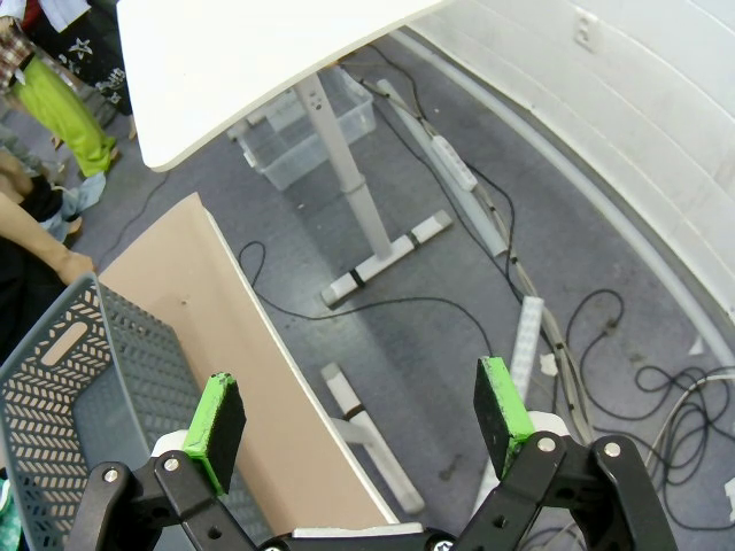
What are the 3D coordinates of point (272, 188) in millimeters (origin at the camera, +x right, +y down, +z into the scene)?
(-390, -402, 1660)

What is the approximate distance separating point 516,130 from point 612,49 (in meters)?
0.650

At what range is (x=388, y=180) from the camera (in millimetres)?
1528

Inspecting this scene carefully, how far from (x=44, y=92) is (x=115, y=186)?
707mm

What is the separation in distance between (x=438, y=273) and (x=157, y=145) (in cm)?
97.1

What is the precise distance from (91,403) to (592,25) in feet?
4.283

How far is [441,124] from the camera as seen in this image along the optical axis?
1.571 metres

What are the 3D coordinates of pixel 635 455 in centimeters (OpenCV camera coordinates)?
(6.4, 4.0, 8.0)

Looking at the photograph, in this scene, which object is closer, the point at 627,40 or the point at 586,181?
the point at 627,40

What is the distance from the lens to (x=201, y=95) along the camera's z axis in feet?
1.949

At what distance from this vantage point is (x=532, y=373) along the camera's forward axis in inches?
45.19

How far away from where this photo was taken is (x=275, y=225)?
1.589 metres

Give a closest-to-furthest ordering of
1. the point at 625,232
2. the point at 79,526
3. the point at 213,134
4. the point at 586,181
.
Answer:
1. the point at 79,526
2. the point at 213,134
3. the point at 625,232
4. the point at 586,181

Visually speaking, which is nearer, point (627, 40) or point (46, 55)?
point (627, 40)

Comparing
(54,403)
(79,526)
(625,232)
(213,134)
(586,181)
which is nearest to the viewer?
(79,526)

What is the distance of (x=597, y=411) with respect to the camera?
3.462 ft

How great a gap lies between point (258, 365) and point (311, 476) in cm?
11.8

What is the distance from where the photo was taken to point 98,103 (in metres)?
2.367

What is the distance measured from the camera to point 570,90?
1109 mm

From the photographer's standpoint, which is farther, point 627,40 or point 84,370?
point 627,40

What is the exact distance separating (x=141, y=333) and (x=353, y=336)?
1.016 meters

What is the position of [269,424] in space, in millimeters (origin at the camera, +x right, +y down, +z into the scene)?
(-91, 127, 366)

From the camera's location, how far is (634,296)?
1141 mm
